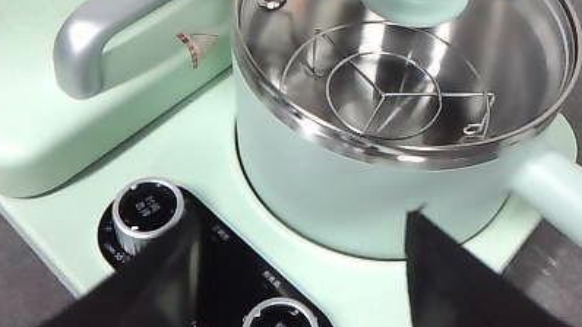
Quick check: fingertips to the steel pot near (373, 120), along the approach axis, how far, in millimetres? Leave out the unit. 199
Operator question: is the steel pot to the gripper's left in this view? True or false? False
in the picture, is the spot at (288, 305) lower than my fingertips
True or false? True
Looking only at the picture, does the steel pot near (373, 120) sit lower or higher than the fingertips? Higher
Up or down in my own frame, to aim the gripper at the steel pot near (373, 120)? down
